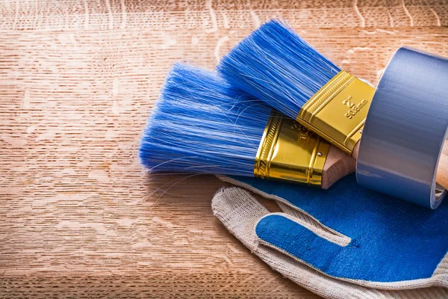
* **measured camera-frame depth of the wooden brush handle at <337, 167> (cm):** 62
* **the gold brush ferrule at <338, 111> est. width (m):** 0.05
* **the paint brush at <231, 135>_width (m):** 0.06
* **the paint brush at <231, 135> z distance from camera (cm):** 63
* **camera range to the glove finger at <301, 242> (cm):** 61
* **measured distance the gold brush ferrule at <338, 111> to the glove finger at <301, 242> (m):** 0.09
